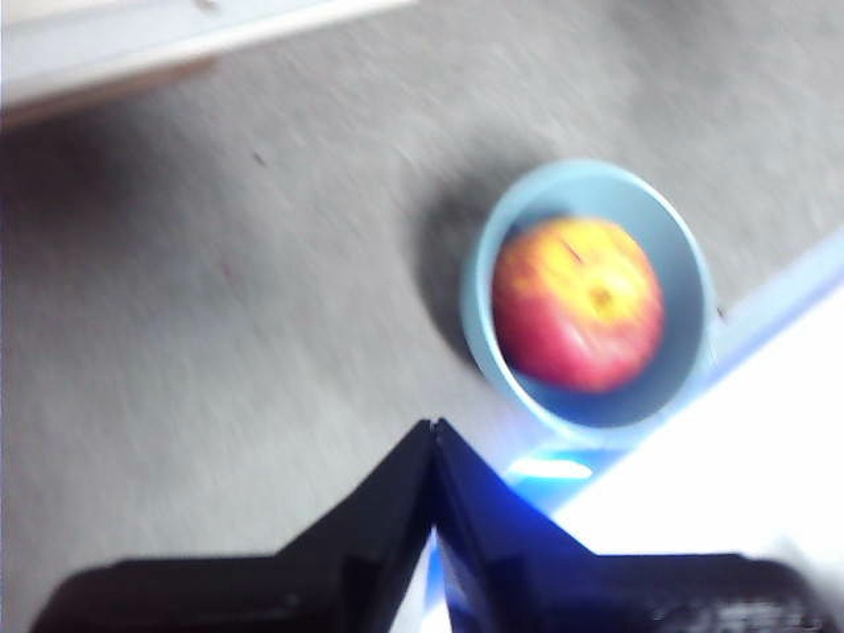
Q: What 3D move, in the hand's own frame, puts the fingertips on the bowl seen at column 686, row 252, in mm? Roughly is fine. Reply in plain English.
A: 119 mm right, 0 mm up and 171 mm forward.
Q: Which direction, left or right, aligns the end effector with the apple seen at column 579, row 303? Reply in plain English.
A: That's right.
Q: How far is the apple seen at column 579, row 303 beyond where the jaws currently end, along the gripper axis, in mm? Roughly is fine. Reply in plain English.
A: I'd say 120 mm.
